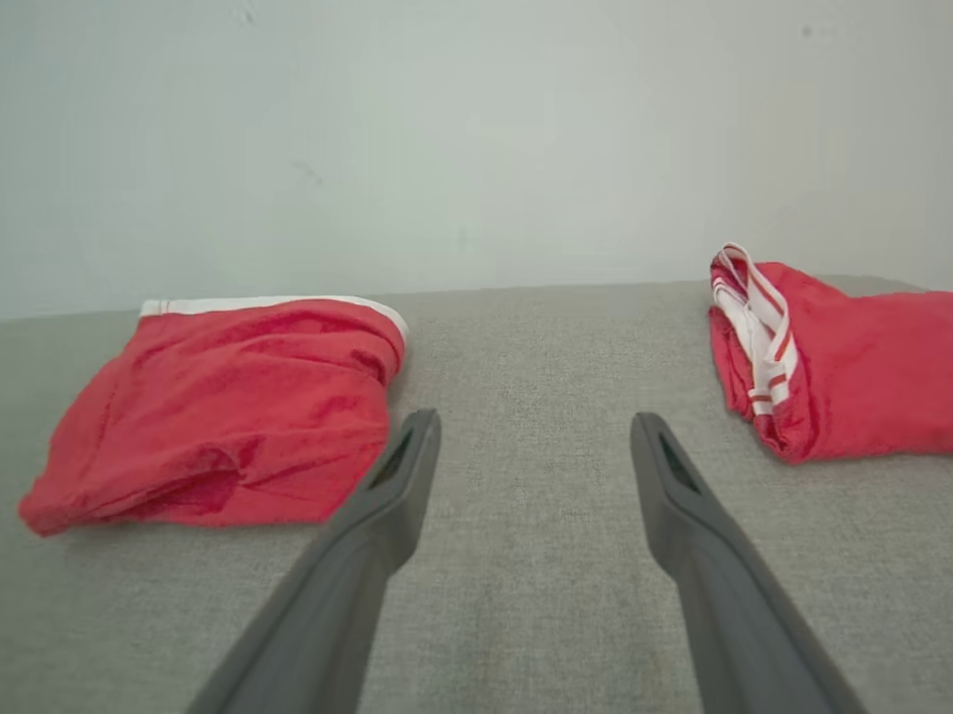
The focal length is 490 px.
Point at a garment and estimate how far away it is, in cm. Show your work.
Position in the image: (223, 429)
Opposite edges: (62, 420), (385, 403)
Apparent size = sqrt((385 - 62)**2 + (420 - 403)**2) = 323 px
Actual size ~ 15.2 cm
Depth = focal length * actual size / apparent size = 490 * 15.2 / 323 = 23.1 cm
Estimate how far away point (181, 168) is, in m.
0.568
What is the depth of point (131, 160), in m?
0.566
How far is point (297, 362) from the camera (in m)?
0.230
